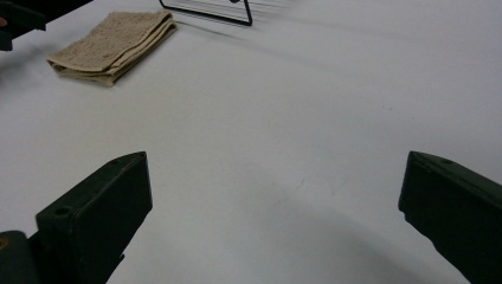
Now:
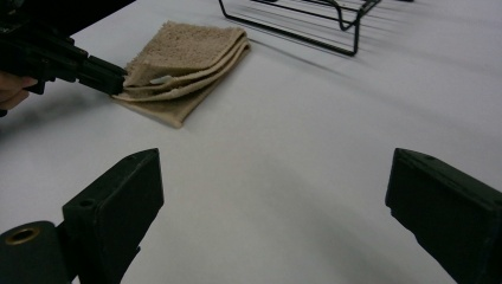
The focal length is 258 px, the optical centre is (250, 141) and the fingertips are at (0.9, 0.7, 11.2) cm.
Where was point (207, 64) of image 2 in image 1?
[138, 39]
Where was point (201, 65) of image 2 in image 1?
[133, 40]
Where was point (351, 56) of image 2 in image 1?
[249, 26]
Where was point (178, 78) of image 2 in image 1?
[113, 51]
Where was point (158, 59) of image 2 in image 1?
[99, 38]
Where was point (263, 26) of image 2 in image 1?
[189, 11]
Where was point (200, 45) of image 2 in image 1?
[136, 26]
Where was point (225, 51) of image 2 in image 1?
[152, 28]
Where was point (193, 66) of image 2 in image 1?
[126, 41]
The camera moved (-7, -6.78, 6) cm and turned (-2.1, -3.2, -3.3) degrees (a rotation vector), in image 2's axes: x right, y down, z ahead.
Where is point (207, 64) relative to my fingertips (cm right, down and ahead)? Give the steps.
Match in image 1: (138, 39)
Lens distortion: small
Corrected for the turn = (138, 39) rotated by (2.1, 3.2, 3.3) degrees = (159, 24)
Shift in x = 159 − 207 = -48 px
Pixels from centre = 159 − 250 = -91 px
Depth = (focal length × move right − pixels from centre × move ahead) ÷ shift = (258 × (-7) − (-91) × 6) ÷ (-48) = (-1806 − (-546)) ÷ (-48) = -1260 ÷ (-48) = 26.2 cm
Right of the camera = (x − centre x) × depth ÷ focal length = (207 − 250) × 26.2 ÷ 258 = -4.4 cm
Down from the camera = (y − centre y) × depth ÷ focal length = (64 − 141) × 26.2 ÷ 258 = -7.8 cm
From the fingertips = (right, down, depth) − fingertips = (-4.4, -7.8, 26.2) − (0.9, 0.7, 11.2) = (-5.3, -8.5, 15.0) cm
Would the fingertips close on that exact spot? no
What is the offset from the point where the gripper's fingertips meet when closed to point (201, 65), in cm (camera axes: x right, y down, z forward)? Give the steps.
Match in image 1: (133, 40)
Lens distortion: small
Corrected for the turn = (133, 40) rotated by (2.1, 3.2, 3.3) degrees = (154, 25)
Shift in x = 154 − 201 = -47 px
Pixels from centre = 154 − 250 = -96 px
Depth = (focal length × move right − pixels from centre × move ahead) ÷ shift = (258 × (-7) − (-96) × 6) ÷ (-47) = (-1806 − (-576)) ÷ (-47) = -1230 ÷ (-47) = 26.2 cm
Right of the camera = (x − centre x) × depth ÷ focal length = (201 − 250) × 26.2 ÷ 258 = -5.0 cm
Down from the camera = (y − centre y) × depth ÷ focal length = (65 − 141) × 26.2 ÷ 258 = -7.7 cm
From the fingertips = (right, down, depth) − fingertips = (-5.0, -7.7, 26.2) − (0.9, 0.7, 11.2) = (-5.9, -8.4, 15.0) cm
Would the fingertips close on that exact spot? no
